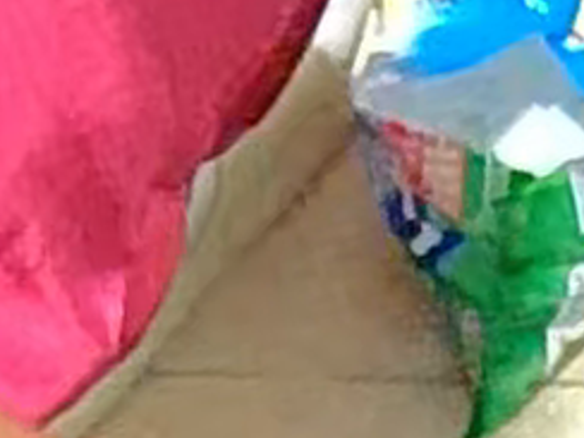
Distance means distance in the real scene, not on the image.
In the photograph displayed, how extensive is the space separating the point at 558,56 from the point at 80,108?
0.387 m

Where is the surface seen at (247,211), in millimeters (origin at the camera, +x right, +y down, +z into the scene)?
(-18, -3, 792)

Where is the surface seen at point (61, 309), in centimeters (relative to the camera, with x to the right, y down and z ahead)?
(-4.9, 1.9, 40.4)

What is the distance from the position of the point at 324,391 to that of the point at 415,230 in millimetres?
98

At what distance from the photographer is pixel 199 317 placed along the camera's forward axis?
0.809 m

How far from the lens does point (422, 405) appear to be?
31.64 inches

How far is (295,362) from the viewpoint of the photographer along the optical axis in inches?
31.82

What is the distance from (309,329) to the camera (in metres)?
0.804

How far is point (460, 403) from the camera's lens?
79.7 centimetres

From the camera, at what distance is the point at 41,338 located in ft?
1.328

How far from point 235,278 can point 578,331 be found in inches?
5.80

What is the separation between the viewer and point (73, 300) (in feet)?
1.334

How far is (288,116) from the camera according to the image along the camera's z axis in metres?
0.771

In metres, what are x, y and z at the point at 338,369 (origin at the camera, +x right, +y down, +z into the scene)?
(0.020, 0.065, 0.806)

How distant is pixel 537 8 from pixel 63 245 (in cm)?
38.9

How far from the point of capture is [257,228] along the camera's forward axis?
794 mm
